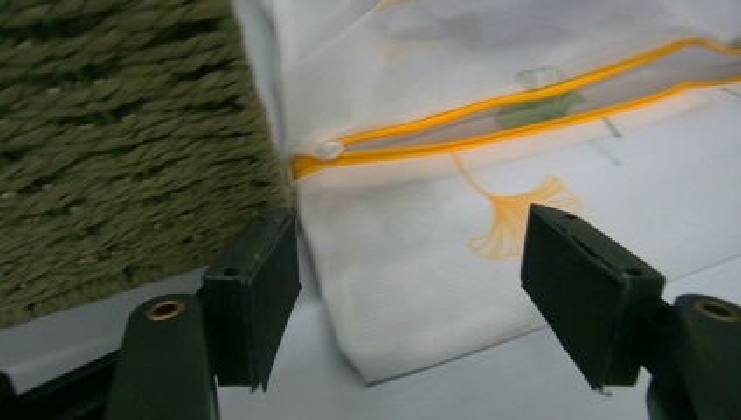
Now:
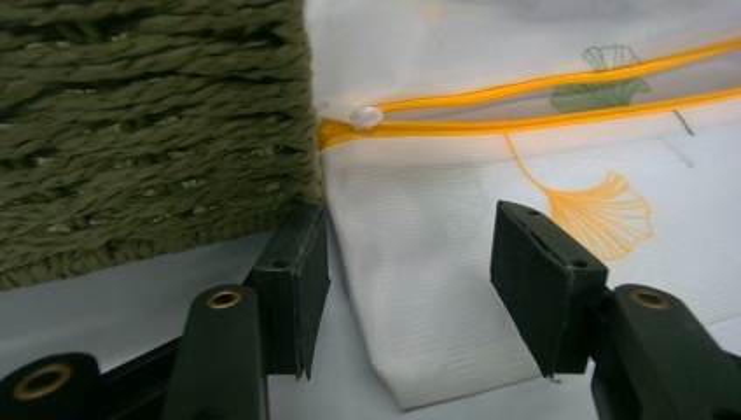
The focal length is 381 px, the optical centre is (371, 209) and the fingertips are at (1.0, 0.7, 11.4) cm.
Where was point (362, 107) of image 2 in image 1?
[326, 142]
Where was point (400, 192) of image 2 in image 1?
[362, 209]
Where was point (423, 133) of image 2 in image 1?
[381, 158]
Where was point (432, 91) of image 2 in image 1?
[386, 122]
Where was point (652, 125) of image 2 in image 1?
[584, 132]
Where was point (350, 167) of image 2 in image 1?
[319, 192]
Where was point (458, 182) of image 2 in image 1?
[413, 197]
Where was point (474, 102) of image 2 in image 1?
[422, 128]
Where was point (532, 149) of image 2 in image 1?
[477, 162]
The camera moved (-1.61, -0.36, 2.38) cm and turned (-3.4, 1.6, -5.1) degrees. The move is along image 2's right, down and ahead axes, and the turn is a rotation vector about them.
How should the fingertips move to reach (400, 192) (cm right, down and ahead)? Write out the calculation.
In image 1: (362, 209)
Lens distortion: small
Without the rotation = (362, 209) rotated by (3.4, -1.6, 5.1) degrees = (352, 185)
Parallax in x = 352 − 400 = -48 px
Pixels from centre = 352 − 371 = -19 px
Depth = (focal length × move right − pixels from centre × move ahead) / parallax = (381 × (-1.61) − (-19) × 2.38) / (-48) = (-613.41 − (-45.22)) / (-48) = -568.19 / (-48) = 11.8 cm
Right of the camera = (x − centre x) × depth / focal length = (400 − 371) × 11.8 / 381 = 0.9 cm
Down from the camera = (y − centre y) × depth / focal length = (192 − 209) × 11.8 / 381 = -0.5 cm
From the fingertips = (right, down, depth) − fingertips = (0.9, -0.5, 11.8) − (1.0, 0.7, 11.4) = (-0.1, -1.2, 0.4) cm
Would closing now pinch that exact spot? maybe
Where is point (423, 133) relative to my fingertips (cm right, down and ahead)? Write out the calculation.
In image 1: (381, 158)
Lens distortion: small
Without the rotation = (381, 158) rotated by (3.4, -1.6, 5.1) degrees = (376, 135)
Parallax in x = 376 − 423 = -47 px
Pixels from centre = 376 − 371 = 5 px
Depth = (focal length × move right − pixels from centre × move ahead) / parallax = (381 × (-1.61) − 5 × 2.38) / (-47) = (-613.41 − 11.9) / (-47) = -625.31 / (-47) = 13.3 cm
Right of the camera = (x − centre x) × depth / focal length = (423 − 371) × 13.3 / 381 = 1.8 cm
Down from the camera = (y − centre y) × depth / focal length = (133 − 209) × 13.3 / 381 = -2.7 cm
From the fingertips = (right, down, depth) − fingertips = (1.8, -2.7, 13.3) − (1.0, 0.7, 11.4) = (0.8, -3.4, 1.9) cm
Would closing now pinch that exact spot? no
